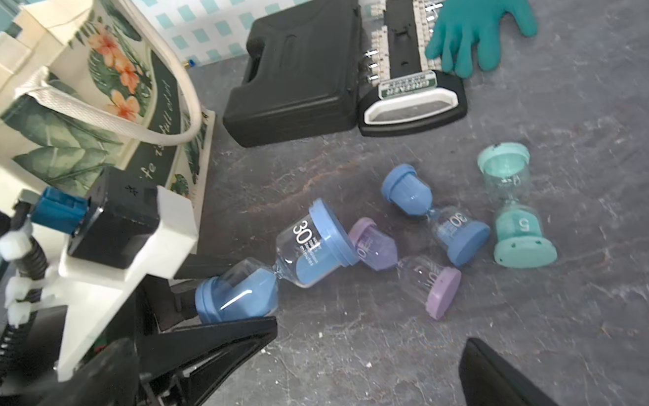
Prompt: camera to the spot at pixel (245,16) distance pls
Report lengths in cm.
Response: It's roughly 62.4 cm from the lens.

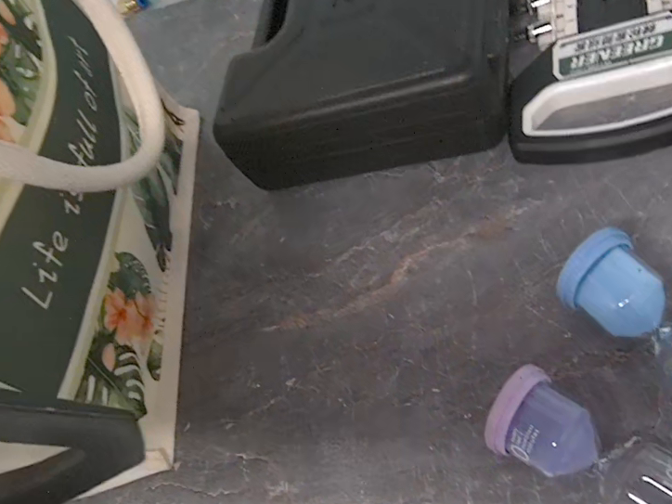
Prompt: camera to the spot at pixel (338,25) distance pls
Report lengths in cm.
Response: It's roughly 42.7 cm from the lens.

